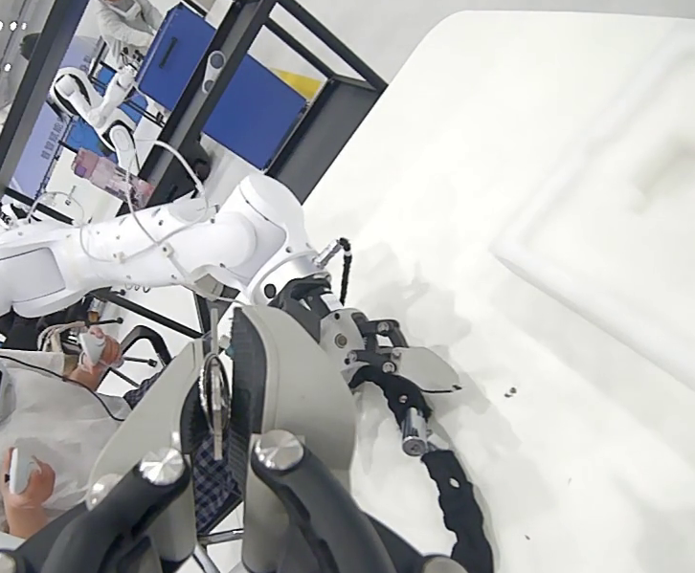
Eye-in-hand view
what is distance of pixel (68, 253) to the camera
18.5 inches
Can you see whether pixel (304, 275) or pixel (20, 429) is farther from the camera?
pixel (20, 429)
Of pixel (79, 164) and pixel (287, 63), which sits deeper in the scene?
pixel (287, 63)
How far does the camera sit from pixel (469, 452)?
14.8 inches
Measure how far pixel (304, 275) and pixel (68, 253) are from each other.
10.9 inches
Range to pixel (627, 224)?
13.7 inches
